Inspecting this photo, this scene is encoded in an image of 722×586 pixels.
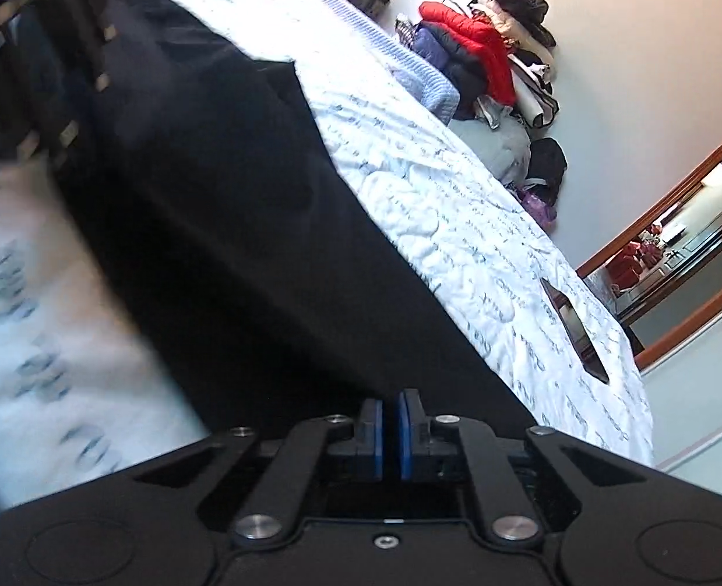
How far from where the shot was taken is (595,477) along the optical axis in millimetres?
69

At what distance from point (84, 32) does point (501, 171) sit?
2107 millimetres

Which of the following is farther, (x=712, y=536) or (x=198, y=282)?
(x=198, y=282)

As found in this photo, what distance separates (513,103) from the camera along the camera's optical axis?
1997 mm

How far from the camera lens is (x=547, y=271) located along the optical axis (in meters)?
0.590

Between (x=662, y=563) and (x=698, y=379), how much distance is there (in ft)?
4.338

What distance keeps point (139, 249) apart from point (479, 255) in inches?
14.03

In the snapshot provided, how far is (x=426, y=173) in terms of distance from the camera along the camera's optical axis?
20.18 inches

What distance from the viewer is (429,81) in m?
1.174

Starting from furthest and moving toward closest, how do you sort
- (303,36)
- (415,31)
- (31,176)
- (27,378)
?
(415,31) > (303,36) > (31,176) > (27,378)

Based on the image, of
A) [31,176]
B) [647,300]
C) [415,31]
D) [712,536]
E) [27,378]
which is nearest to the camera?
[712,536]

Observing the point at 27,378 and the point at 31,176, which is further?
the point at 31,176

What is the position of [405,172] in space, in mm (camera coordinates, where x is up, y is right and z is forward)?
(134, 49, 468)

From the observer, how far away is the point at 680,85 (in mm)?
1750

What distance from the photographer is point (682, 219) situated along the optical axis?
322.9 centimetres

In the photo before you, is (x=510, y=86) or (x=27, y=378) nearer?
(x=27, y=378)

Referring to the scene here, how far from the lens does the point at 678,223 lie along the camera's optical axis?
326.2cm

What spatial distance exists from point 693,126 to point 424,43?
5.208ft

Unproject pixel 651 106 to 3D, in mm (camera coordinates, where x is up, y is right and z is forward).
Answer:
(1083, 1627, 1885)

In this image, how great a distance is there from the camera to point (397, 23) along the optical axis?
6.115ft

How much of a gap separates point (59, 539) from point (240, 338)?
11.3 cm

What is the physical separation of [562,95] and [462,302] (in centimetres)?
239.9

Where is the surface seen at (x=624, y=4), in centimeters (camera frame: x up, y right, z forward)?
(173.3, 151.4, 178.0)
